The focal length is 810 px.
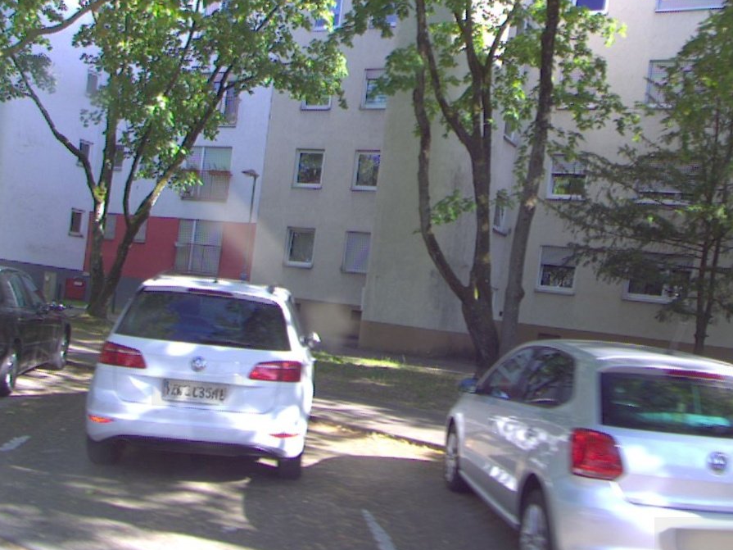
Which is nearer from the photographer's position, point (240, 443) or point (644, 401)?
point (644, 401)

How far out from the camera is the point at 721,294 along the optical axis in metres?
18.4

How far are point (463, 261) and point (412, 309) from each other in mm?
1999

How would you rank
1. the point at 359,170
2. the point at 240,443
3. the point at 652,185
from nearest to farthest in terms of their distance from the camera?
the point at 240,443
the point at 652,185
the point at 359,170

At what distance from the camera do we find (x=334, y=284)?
1125 inches

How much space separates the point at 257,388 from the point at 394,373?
9628 mm

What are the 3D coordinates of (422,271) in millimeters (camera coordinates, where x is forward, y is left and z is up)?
(22279, -1548, 87)

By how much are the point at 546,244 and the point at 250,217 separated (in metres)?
11.6

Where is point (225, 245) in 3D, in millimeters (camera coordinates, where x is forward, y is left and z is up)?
(31194, 5286, 1035)

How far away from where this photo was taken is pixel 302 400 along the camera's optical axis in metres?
6.42

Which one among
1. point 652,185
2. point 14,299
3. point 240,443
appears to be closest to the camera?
point 240,443

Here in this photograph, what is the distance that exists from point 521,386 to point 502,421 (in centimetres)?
30

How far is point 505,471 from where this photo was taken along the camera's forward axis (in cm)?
546

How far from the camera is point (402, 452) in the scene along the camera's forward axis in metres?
8.52

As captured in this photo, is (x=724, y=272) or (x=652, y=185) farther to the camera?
(x=652, y=185)

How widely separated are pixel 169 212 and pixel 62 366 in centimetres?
2111

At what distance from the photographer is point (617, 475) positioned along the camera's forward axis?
425 cm

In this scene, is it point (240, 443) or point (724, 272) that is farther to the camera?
point (724, 272)

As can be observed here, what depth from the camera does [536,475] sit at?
4843 millimetres

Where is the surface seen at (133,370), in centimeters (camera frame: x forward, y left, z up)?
(615, 173, -69)

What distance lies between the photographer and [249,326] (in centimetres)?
631

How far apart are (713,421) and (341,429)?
5.76 meters

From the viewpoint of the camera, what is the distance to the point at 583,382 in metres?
4.59
